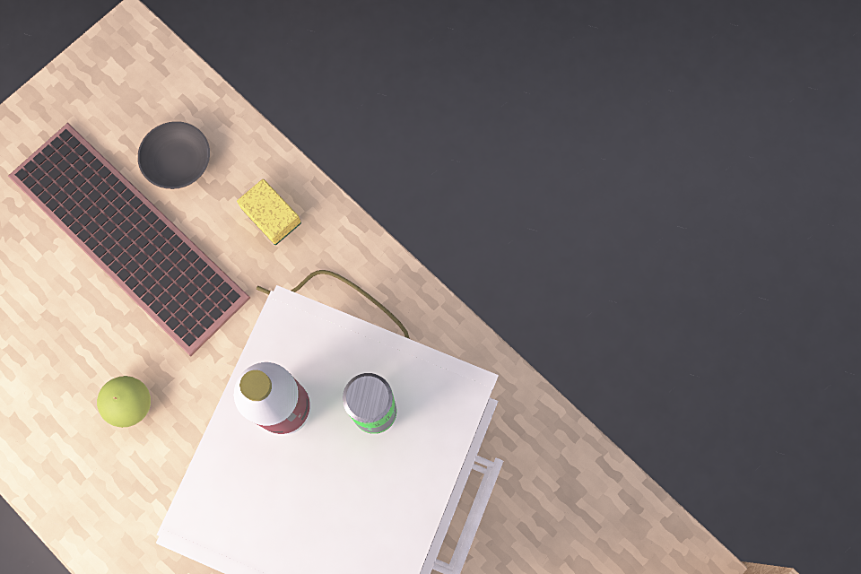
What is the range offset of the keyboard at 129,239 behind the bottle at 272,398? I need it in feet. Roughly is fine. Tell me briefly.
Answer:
Just about 2 feet.
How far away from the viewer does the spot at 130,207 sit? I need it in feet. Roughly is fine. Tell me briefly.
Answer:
Its depth is about 5 feet.
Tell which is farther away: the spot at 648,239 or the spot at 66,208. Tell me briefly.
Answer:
That would be the spot at 648,239.
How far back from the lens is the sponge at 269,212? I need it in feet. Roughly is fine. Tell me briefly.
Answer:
Its depth is about 5 feet.
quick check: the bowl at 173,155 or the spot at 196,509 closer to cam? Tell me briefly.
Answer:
The spot at 196,509.
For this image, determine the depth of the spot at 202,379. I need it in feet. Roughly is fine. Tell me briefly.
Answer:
The camera is 5 feet from the spot at 202,379.
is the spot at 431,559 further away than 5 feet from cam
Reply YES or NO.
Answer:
NO.
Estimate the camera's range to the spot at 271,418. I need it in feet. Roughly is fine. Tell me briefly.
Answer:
Roughly 3 feet from the viewpoint.
